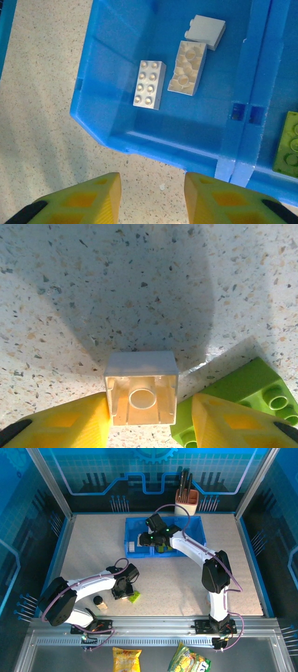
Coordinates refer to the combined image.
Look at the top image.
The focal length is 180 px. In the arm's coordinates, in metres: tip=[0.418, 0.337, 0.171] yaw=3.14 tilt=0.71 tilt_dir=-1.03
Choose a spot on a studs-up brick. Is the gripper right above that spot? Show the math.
Studs-up brick: at (149, 85)
Spot straight below the gripper: (192, 160)
Offset right in the image ≈ -0.059 m
Offset up in the image ≈ 0.093 m
Image right, in the arm's axes = (cos(yaw), sin(yaw)) = (cos(3.14), sin(3.14)) = (-1.000, 0.002)
Image up, in the arm's axes = (-sin(yaw), cos(yaw)) = (-0.002, -1.000)
Move = offset right × image right + offset up × image up = -0.059 × (-1.000, 0.002) + 0.093 × (-0.002, -1.000) = (0.059, -0.093) m
Target = tip + move = (0.418, 0.337) + (0.059, -0.093) = (0.477, 0.244) m
Length of the move = √(0.059² + (-0.093)²) = 0.110 m
Lined up (within 0.02 m)? 0.110 ≥ 0.02, so no
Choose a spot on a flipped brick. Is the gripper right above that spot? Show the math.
Flipped brick: at (187, 74)
Spot straight below the gripper: (192, 160)
Offset right in the image ≈ -0.007 m
Offset up in the image ≈ 0.099 m
Image right, in the arm's axes = (cos(yaw), sin(yaw)) = (cos(3.14), sin(3.14)) = (-1.000, 0.002)
Image up, in the arm's axes = (-sin(yaw), cos(yaw)) = (-0.002, -1.000)
Move = offset right × image right + offset up × image up = -0.007 × (-1.000, 0.002) + 0.099 × (-0.002, -1.000) = (0.007, -0.099) m
Target = tip + move = (0.418, 0.337) + (0.007, -0.099) = (0.425, 0.238) m
Length of the move = √(0.007² + (-0.099)²) = 0.099 m
Lined up (within 0.02 m)? 0.099 ≥ 0.02, so no
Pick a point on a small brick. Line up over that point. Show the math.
Small brick: at (206, 32)
Spot straight below the gripper: (192, 160)
Offset right in the image ≈ 0.018 m
Offset up in the image ≈ 0.151 m
Image right, in the arm's axes = (cos(yaw), sin(yaw)) = (cos(3.14), sin(3.14)) = (-1.000, 0.002)
Image up, in the arm's axes = (-sin(yaw), cos(yaw)) = (-0.002, -1.000)
Move = offset right × image right + offset up × image up = 0.018 × (-1.000, 0.002) + 0.151 × (-0.002, -1.000) = (-0.018, -0.151) m
Target = tip + move = (0.418, 0.337) + (-0.018, -0.151) = (0.400, 0.186) m
Length of the move = √((-0.018)² + (-0.151)²) = 0.152 m
Lined up before moving (within 0.02 m)? 0.152 ≥ 0.02, so no
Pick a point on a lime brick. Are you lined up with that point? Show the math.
Lime brick: at (288, 145)
Spot straight below the gripper: (192, 160)
Offset right in the image ≈ 0.091 m
Offset up in the image ≈ 0.013 m
Image right, in the arm's axes = (cos(yaw), sin(yaw)) = (cos(3.14), sin(3.14)) = (-1.000, 0.002)
Image up, in the arm's axes = (-sin(yaw), cos(yaw)) = (-0.002, -1.000)
Move = offset right × image right + offset up × image up = 0.091 × (-1.000, 0.002) + 0.013 × (-0.002, -1.000) = (-0.091, -0.013) m
Target = tip + move = (0.418, 0.337) + (-0.091, -0.013) = (0.327, 0.324) m
Length of the move = √((-0.091)² + (-0.013)²) = 0.092 m
Lined up (within 0.02 m)? 0.092 ≥ 0.02, so no
